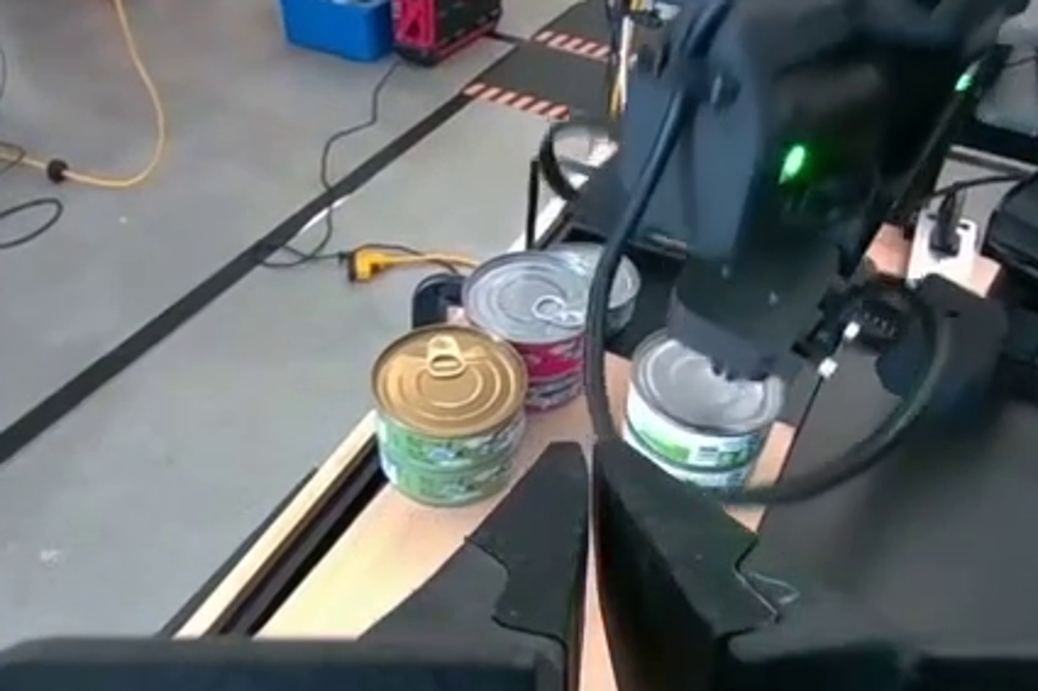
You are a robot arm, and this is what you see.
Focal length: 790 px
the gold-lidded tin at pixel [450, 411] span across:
7cm.
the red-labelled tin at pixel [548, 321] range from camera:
48cm.
